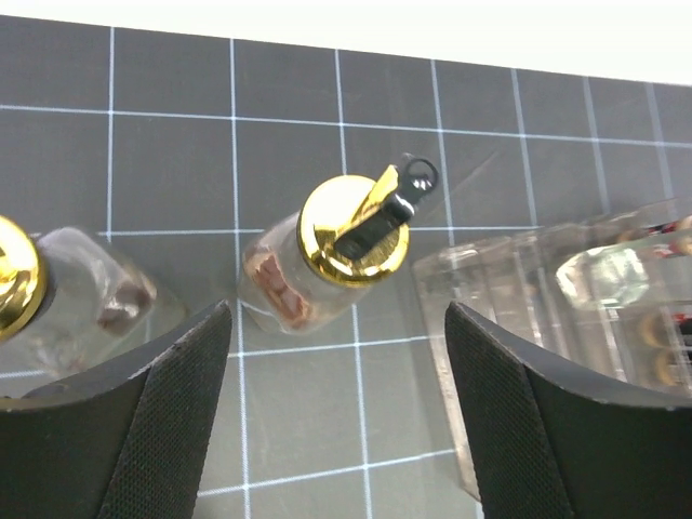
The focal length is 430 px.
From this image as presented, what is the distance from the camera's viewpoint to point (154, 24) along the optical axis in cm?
38.7

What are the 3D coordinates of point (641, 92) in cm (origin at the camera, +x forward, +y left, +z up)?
(54.3, -38.2, 21.9)

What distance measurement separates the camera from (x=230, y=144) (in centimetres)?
39.0

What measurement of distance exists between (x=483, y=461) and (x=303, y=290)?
3.66 inches

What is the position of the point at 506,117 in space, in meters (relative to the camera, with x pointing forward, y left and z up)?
(0.479, -0.181, 0.164)

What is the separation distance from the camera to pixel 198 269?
0.37 metres

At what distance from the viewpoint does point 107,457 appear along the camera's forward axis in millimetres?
71

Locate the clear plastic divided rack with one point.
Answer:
[508, 293]

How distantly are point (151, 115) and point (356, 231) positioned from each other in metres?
0.34

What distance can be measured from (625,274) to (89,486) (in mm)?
480

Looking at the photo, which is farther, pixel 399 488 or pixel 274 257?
pixel 399 488

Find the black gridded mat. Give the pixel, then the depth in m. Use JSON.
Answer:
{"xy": [163, 162], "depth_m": 0.372}

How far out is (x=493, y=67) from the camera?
48.5 cm

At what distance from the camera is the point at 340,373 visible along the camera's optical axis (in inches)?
15.12

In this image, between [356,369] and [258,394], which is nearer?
[258,394]

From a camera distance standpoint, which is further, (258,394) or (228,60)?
(228,60)

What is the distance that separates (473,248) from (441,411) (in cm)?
16.6

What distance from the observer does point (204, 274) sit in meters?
0.37

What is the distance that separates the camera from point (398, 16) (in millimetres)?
433
